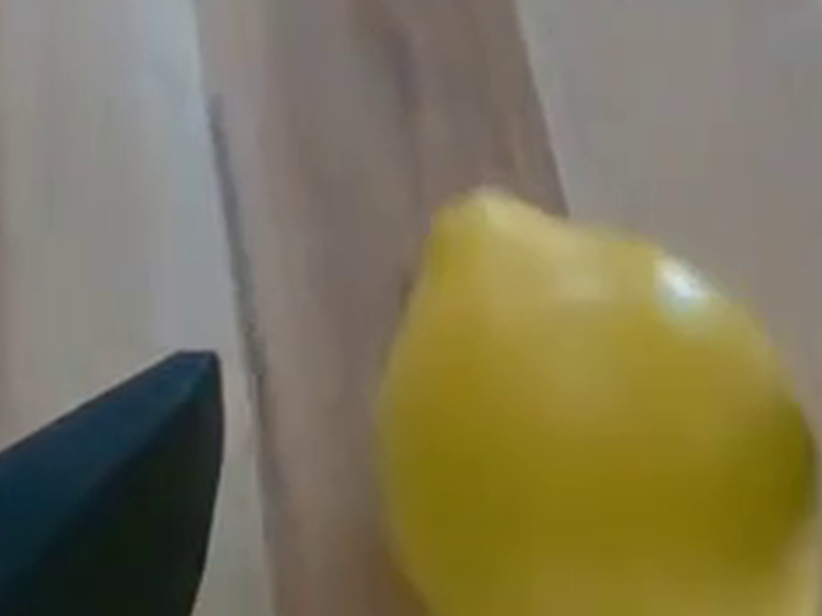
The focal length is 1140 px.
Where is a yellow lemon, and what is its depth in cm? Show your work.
Location: (596, 435)
Edges: (381, 416), (819, 562)
Size in pixels = √((819 - 381)² + (562 - 416)²) = 462 px
Real size ≈ 4.5 cm
Distance from the camera = focal length × real size / size in pixels = 1140 × 4.5 / 462 = 11.1 cm
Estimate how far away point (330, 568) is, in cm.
13.1
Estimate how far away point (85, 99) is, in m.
0.150
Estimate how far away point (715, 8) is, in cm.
16.5
